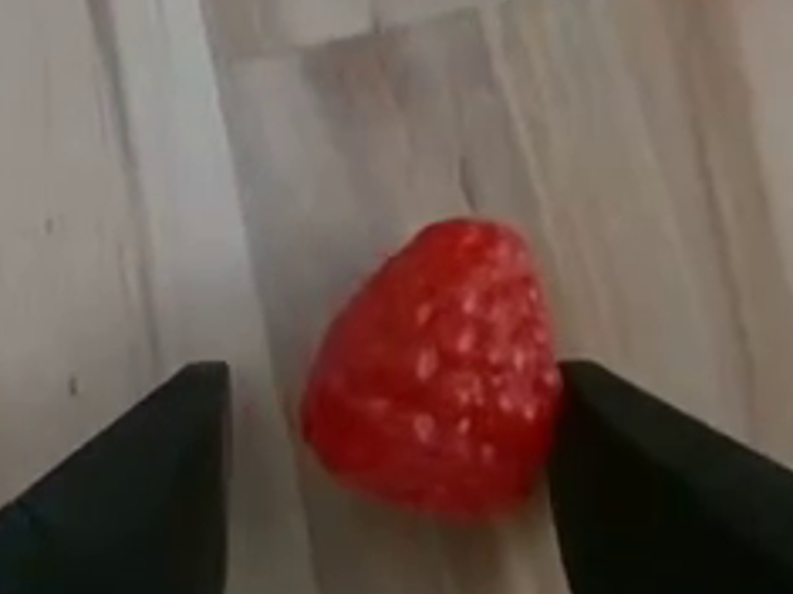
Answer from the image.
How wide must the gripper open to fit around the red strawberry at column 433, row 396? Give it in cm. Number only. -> 2.2
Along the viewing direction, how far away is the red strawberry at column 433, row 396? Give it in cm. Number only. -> 9.5
